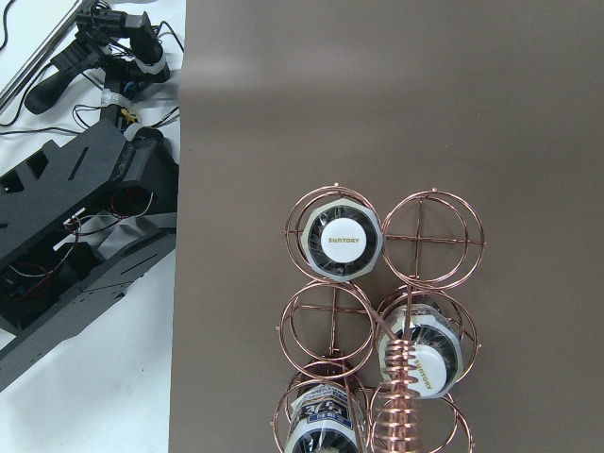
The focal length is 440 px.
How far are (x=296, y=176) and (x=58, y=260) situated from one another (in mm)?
337

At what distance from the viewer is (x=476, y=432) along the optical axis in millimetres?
482

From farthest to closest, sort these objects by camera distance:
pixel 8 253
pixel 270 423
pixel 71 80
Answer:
pixel 71 80 → pixel 270 423 → pixel 8 253

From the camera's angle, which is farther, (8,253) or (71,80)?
(71,80)

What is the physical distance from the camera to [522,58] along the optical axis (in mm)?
481

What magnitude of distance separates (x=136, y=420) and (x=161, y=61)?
1.675 feet

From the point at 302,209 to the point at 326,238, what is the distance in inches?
9.10

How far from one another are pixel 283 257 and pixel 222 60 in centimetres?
24.5

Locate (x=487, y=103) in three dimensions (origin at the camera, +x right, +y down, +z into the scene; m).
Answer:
(0.205, -0.139, 0.485)

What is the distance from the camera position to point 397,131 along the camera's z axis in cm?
49.8

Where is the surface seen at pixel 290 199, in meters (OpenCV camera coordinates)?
(-0.014, -0.034, 0.512)

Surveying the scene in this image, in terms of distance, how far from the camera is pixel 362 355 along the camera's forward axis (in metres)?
0.497

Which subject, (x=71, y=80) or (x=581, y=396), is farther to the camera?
(x=71, y=80)

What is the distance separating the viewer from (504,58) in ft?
1.587

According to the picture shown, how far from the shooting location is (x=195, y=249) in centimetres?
52.4

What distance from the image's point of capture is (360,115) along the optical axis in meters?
0.503

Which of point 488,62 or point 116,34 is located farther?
point 116,34

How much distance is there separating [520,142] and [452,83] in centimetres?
9.9

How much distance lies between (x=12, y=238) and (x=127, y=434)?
1.122 feet

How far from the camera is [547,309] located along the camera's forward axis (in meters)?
0.474

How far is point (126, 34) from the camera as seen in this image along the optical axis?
0.538m

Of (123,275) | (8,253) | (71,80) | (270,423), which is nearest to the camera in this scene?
(8,253)

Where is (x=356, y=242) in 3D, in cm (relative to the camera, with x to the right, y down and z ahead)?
(3.4, 0.8, 27.9)
